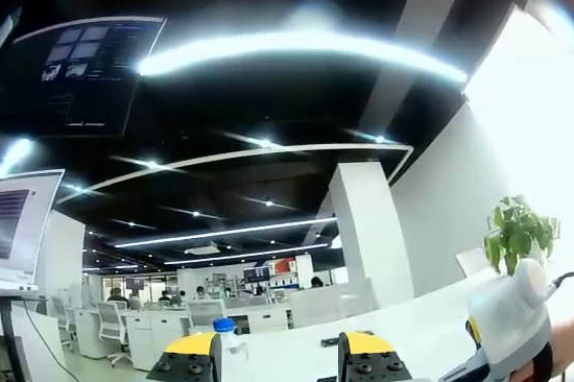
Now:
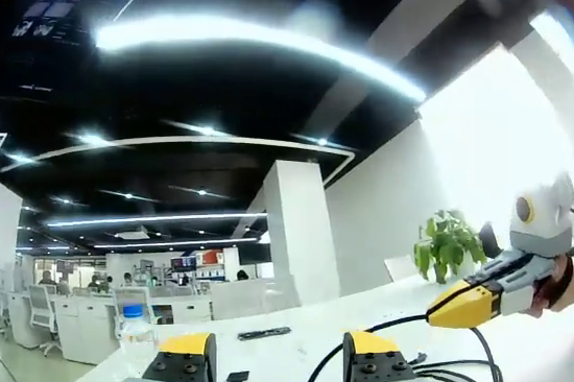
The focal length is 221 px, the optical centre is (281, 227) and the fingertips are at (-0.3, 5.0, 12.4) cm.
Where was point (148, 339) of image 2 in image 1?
[241, 351]
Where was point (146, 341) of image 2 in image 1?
[239, 353]
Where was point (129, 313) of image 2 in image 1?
[221, 328]
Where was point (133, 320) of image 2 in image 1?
[225, 334]
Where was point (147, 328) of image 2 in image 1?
[238, 340]
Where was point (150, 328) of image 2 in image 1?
[241, 340]
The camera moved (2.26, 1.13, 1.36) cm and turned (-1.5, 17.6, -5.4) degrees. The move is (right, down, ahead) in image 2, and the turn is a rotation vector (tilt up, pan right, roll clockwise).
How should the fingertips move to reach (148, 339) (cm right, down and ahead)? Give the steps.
Same point in image 1: (241, 351)
Lens distortion: too large to triangulate
Depth ≈ 23.9 cm
Right of the camera ≈ -18.6 cm
Down from the camera ≈ 15.8 cm
Offset = (right, down, depth) - fingertips = (-18.6, 15.8, 23.9) - (-0.3, 5.0, 12.4) = (-18.3, 10.8, 11.5) cm
If I closed now, would that point be between the fingertips? no
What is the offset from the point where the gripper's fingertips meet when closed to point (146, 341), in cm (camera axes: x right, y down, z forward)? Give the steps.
Same point in image 1: (239, 353)
Lens distortion: too large to triangulate
Depth ≈ 23.5 cm
Right of the camera ≈ -18.8 cm
Down from the camera ≈ 16.0 cm
Offset = (right, down, depth) - fingertips = (-18.8, 16.0, 23.5) - (-0.3, 5.0, 12.4) = (-18.5, 11.0, 11.1) cm
If I closed now, would that point be between the fingertips? no
